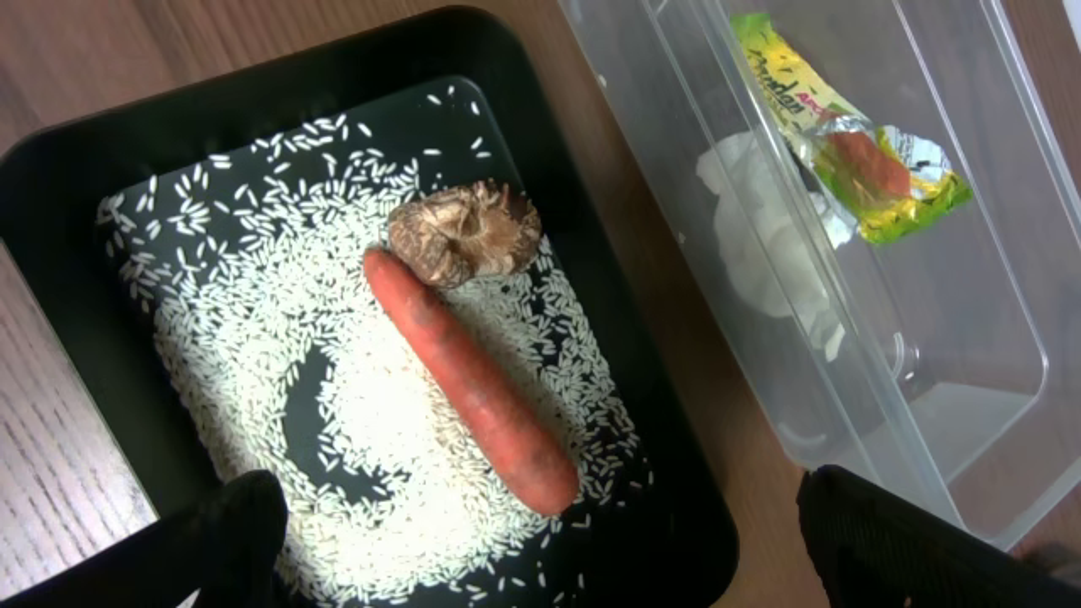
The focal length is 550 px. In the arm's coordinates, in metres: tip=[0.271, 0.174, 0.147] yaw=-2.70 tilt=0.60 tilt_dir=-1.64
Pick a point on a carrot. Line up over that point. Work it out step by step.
Carrot: pixel (534, 470)
Where the gripper would land: (430, 400)
Gap right in the picture ≈ 0.039 m
Gap up in the picture ≈ -0.026 m
Picture right, in the arm's axes = (cos(yaw), sin(yaw)) = (cos(-2.70), sin(-2.70)) = (-0.904, -0.427)
Picture up, in the arm's axes = (-sin(yaw), cos(yaw)) = (0.427, -0.904)
Move = gap right × picture right + gap up × picture up = 0.039 × (-0.904, -0.427) + (-0.026) × (0.427, -0.904) = (-0.046, 0.007) m
Goal = tip + move = (0.271, 0.174) + (-0.046, 0.007) = (0.225, 0.181) m
Distance to move = √((-0.046)² + 0.007²) = 0.047 m
Lined up before moving (within 0.02 m)? 0.047 ≥ 0.02, so no
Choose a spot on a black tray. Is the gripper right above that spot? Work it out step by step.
Black tray: pixel (85, 159)
Where the gripper would land: (430, 400)
Gap right in the picture ≈ -0.123 m
Gap up in the picture ≈ 0.089 m
Picture right, in the arm's axes = (cos(yaw), sin(yaw)) = (cos(-2.70), sin(-2.70)) = (-0.904, -0.427)
Picture up, in the arm's axes = (-sin(yaw), cos(yaw)) = (0.427, -0.904)
Move = gap right × picture right + gap up × picture up = -0.123 × (-0.904, -0.427) + 0.089 × (0.427, -0.904) = (0.149, -0.028) m
Goal = tip + move = (0.271, 0.174) + (0.149, -0.028) = (0.420, 0.146) m
Distance to move = √(0.149² + (-0.028)²) = 0.152 m
Lined up (within 0.02 m)? 0.152 ≥ 0.02, so no
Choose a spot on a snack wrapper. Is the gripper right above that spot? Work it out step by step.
Snack wrapper: pixel (880, 168)
Where the gripper would land: (430, 400)
Gap right in the picture ≈ 0.177 m
Gap up in the picture ≈ 0.101 m
Picture right, in the arm's axes = (cos(yaw), sin(yaw)) = (cos(-2.70), sin(-2.70)) = (-0.904, -0.427)
Picture up, in the arm's axes = (-sin(yaw), cos(yaw)) = (0.427, -0.904)
Move = gap right × picture right + gap up × picture up = 0.177 × (-0.904, -0.427) + 0.101 × (0.427, -0.904) = (-0.117, -0.167) m
Goal = tip + move = (0.271, 0.174) + (-0.117, -0.167) = (0.154, 0.007) m
Distance to move = √((-0.117)² + (-0.167)²) = 0.204 m
Lined up (within 0.02 m)? 0.204 ≥ 0.02, so no
